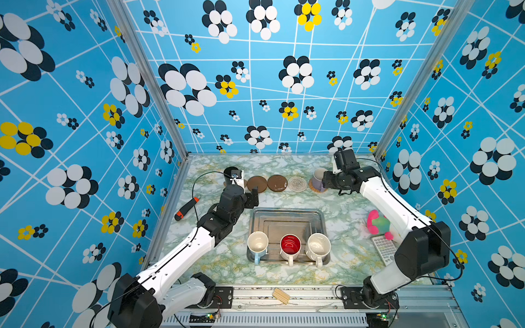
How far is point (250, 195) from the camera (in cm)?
69.5
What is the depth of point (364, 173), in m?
0.60
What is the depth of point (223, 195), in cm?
57.3
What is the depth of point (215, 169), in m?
1.16
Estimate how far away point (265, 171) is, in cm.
114.8
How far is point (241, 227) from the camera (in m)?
0.94
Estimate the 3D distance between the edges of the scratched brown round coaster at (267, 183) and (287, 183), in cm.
10.7
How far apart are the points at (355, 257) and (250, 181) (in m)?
0.61
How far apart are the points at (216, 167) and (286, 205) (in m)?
0.47
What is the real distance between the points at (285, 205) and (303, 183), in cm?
17.0
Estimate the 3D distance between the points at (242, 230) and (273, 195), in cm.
24.0
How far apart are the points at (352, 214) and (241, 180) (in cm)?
60.2
